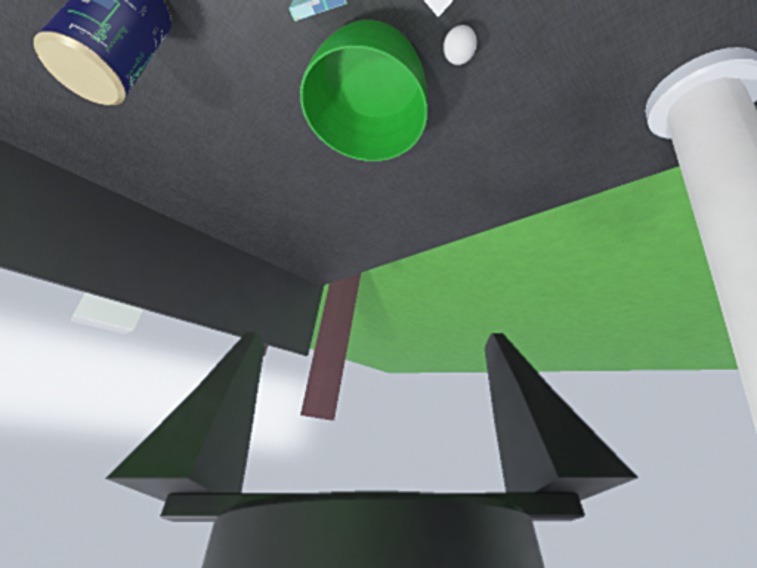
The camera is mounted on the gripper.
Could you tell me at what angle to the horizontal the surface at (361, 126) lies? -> 74 deg
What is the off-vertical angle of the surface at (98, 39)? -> 0 deg
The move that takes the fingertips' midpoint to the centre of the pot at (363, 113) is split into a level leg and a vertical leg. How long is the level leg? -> 13.2 cm
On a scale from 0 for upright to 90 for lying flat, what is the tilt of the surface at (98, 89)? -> 90 deg
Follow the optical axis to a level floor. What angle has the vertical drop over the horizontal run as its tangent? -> 24 deg
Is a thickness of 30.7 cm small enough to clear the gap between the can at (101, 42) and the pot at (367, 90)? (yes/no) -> no
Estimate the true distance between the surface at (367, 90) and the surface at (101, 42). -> 25.7 cm
